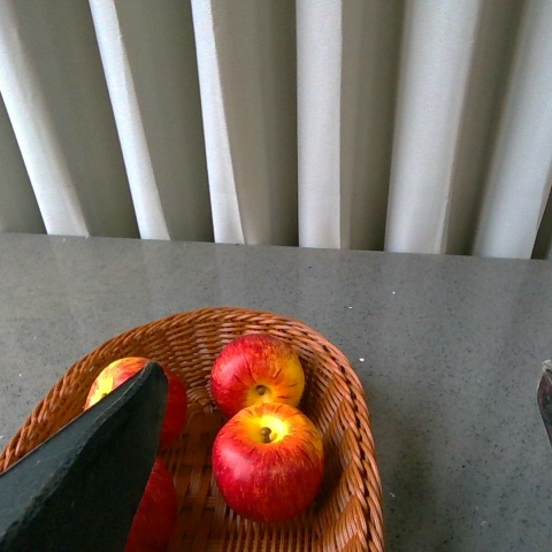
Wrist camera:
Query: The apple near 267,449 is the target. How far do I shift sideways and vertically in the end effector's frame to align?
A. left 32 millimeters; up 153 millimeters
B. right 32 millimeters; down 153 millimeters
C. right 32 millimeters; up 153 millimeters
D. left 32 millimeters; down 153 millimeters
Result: D.
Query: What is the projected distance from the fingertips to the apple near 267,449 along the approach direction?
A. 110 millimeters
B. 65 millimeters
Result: A.
